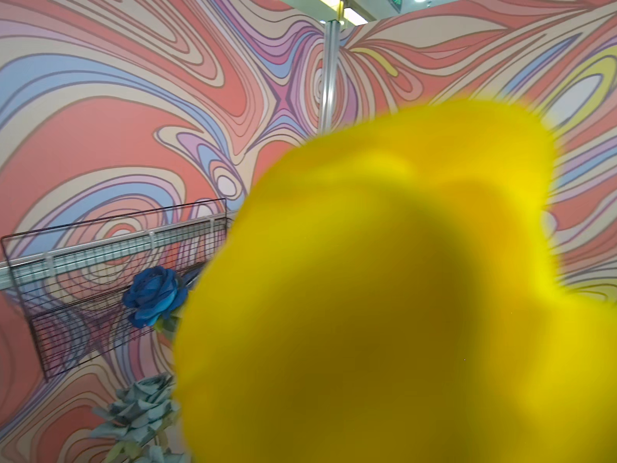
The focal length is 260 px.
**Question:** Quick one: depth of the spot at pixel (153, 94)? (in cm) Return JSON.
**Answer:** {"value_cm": 48.1}

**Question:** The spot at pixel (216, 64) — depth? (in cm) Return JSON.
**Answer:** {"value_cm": 56.5}

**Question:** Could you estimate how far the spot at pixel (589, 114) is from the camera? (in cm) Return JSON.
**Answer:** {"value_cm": 52.9}

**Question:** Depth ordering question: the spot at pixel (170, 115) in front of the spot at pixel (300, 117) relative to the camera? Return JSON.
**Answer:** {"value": true}

